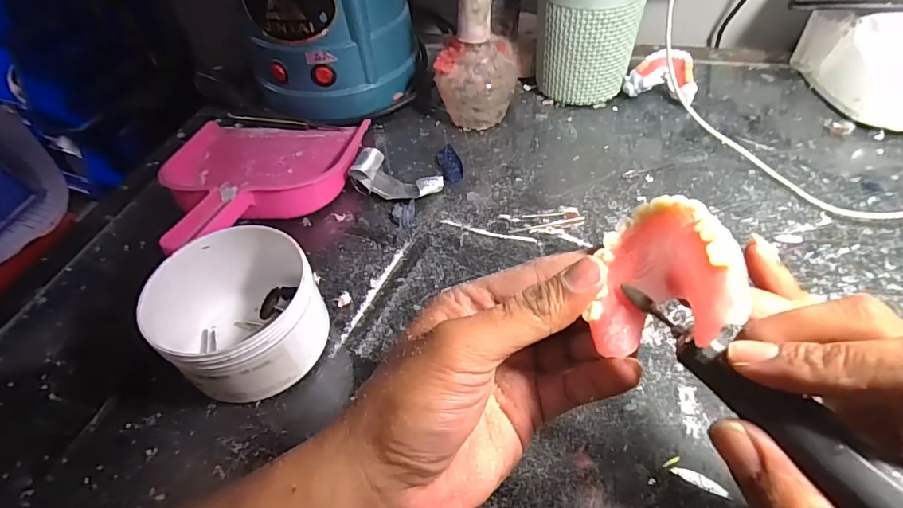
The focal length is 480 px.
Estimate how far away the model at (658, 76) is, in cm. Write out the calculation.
Edges: (622, 85), (697, 85)
Actual size ≈ 7.3 cm
Apparent size = 697 - 622 = 75 px
Depth = focal length × actual size / apparent size = 480 × 7.3 / 75 = 46.7 cm
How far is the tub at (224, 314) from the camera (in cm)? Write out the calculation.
Edges: (135, 315), (329, 315)
Actual size ≈ 11.7 cm
Apparent size = 329 - 135 = 194 px
Depth = focal length × actual size / apparent size = 480 × 11.7 / 194 = 28.9 cm
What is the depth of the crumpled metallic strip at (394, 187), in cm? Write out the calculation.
Edges: (357, 156), (440, 191)
Actual size ≈ 7.5 cm
Apparent size = √((440 - 357)² + (191 - 156)²) = 90 px
Depth = focal length × actual size / apparent size = 480 × 7.5 / 90 = 40.0 cm
